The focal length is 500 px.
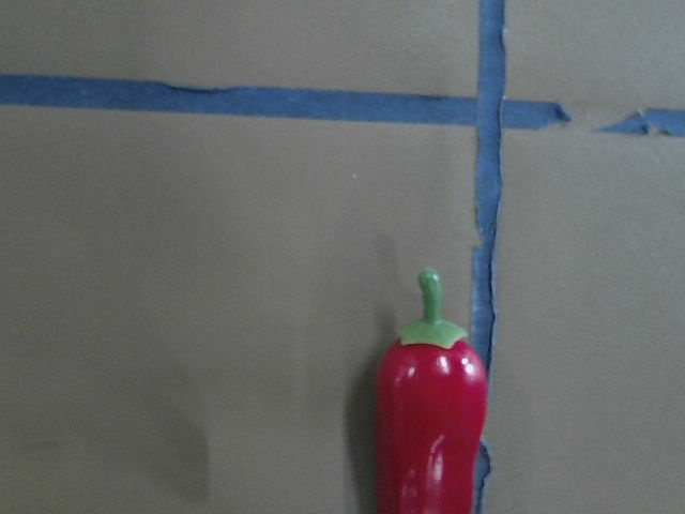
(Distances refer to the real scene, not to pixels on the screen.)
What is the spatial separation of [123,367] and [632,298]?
0.582 feet

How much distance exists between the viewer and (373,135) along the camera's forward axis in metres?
0.169

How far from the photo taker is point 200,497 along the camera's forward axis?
165 millimetres

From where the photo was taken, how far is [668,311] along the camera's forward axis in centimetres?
18.0

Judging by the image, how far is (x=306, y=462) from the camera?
0.550ft

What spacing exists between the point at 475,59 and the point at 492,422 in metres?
0.126

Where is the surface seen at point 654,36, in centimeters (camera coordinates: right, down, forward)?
(11.3, -8.1, 18.0)

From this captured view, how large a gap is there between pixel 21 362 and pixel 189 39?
0.387 ft

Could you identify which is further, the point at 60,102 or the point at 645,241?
the point at 645,241

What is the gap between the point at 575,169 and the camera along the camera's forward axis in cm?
17.7

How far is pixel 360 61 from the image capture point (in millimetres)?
169

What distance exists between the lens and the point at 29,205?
159mm

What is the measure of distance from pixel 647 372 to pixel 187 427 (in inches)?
6.35

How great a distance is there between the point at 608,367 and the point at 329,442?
0.102m

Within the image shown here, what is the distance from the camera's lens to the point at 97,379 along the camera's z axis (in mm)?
162

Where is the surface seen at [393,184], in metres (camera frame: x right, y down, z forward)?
(0.017, -0.026, 0.170)

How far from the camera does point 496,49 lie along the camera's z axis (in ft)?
0.569

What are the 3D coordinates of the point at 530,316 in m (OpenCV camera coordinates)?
(0.066, 0.020, 0.175)

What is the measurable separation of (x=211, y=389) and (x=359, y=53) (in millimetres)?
123
